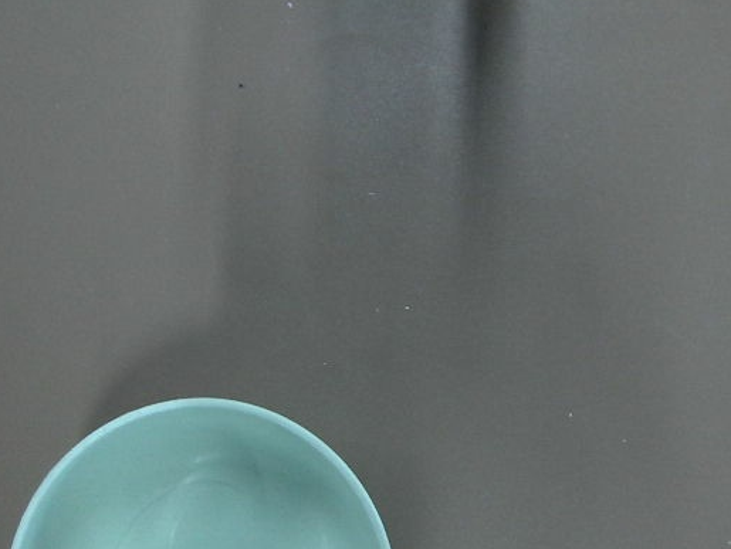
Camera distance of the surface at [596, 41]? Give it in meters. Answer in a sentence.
The camera sees the surface at [596, 41] at a depth of 0.297 meters.
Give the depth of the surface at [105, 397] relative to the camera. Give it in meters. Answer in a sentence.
In this image, the depth of the surface at [105, 397] is roughly 0.288 meters.
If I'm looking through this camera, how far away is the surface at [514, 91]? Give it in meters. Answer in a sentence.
The estimated depth of the surface at [514, 91] from the camera is 0.296 meters.
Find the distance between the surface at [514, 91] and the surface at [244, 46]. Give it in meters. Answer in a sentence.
The real-world distance between the surface at [514, 91] and the surface at [244, 46] is approximately 0.125 meters.
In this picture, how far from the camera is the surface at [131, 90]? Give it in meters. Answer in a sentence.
The distance from the camera to the surface at [131, 90] comes out to 0.304 meters.
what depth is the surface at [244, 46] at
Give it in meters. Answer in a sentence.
The z-distance from the camera to the surface at [244, 46] is 0.304 meters.
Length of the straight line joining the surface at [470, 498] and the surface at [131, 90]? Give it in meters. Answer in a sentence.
A string stretched from the surface at [470, 498] to the surface at [131, 90] would measure 0.237 meters.
